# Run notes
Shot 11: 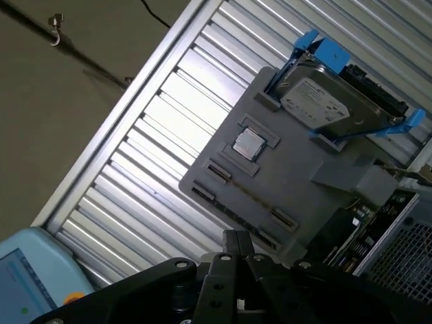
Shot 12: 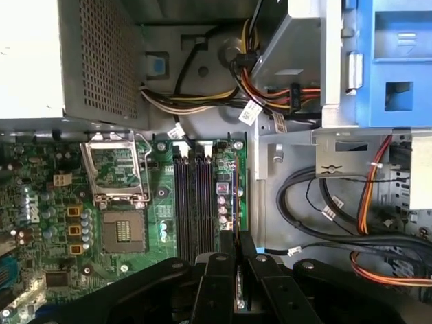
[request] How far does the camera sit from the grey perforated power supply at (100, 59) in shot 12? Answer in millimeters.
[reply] Its depth is about 149 millimetres.
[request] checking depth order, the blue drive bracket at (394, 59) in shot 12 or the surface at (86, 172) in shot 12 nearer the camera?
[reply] The blue drive bracket at (394, 59) in shot 12 is nearer the lens.
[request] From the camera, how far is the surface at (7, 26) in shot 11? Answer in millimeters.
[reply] Looks like 1144 millimetres.
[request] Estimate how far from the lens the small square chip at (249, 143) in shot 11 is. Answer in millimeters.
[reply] About 357 millimetres.
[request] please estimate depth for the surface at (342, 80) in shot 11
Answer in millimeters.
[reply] Around 220 millimetres.
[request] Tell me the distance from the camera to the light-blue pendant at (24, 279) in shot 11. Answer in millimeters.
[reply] It's 352 millimetres away.
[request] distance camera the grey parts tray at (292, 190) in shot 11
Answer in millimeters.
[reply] It's roughly 370 millimetres from the lens.
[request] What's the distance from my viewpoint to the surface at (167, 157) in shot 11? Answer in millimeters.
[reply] Approximately 378 millimetres.
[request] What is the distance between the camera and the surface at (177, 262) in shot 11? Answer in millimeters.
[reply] Looks like 116 millimetres.
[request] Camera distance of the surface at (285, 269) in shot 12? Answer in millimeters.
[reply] About 112 millimetres.
